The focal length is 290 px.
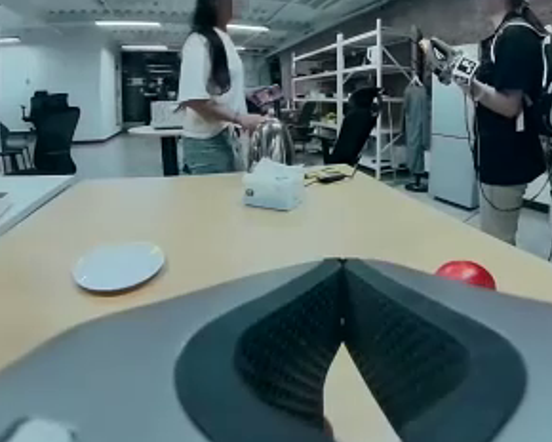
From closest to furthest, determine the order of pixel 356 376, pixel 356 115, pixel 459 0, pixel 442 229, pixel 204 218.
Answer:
pixel 356 376
pixel 442 229
pixel 204 218
pixel 356 115
pixel 459 0

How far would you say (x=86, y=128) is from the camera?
499.6cm

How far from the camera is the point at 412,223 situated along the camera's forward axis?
59.4 centimetres

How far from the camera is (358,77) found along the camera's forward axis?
3.69 metres

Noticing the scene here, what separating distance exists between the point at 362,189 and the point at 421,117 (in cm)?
228.6

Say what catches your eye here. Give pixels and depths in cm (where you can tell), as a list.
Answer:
- plate (120, 265): 48.8 cm
- apple (467, 275)

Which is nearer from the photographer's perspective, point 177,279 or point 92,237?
point 177,279

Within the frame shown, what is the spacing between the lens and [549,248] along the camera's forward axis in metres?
1.57

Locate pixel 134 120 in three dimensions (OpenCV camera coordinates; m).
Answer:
(-2.701, -1.685, 5.030)

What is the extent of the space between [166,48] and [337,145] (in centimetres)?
475.1

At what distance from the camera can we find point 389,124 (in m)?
3.28

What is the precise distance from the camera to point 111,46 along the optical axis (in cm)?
460.2

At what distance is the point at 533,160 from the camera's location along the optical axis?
2.552 feet

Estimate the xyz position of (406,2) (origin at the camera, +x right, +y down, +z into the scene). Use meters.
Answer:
(1.673, -2.823, 2.763)

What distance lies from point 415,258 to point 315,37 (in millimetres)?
5163

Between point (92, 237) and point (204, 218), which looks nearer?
point (92, 237)

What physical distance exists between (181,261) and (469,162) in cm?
246.8

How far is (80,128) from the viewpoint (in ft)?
16.27
